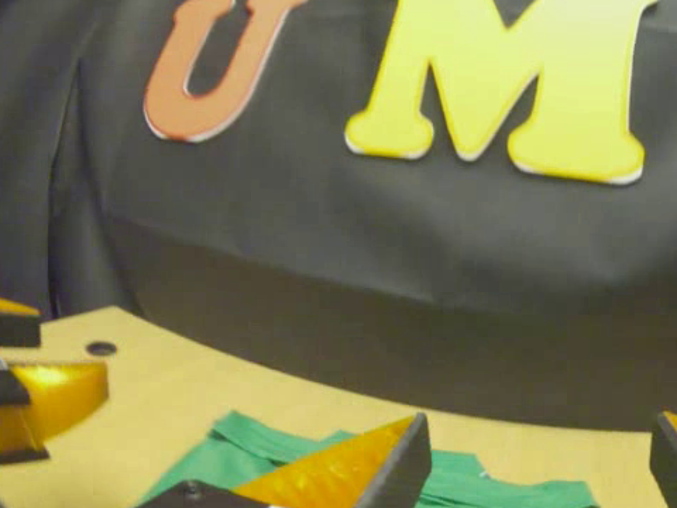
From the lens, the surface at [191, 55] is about 69.4 cm away.
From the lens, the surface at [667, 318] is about 38.5 cm away.
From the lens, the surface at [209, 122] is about 65.2 cm away.
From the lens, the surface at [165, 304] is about 73.1 cm away.
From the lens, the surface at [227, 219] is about 62.5 cm away.
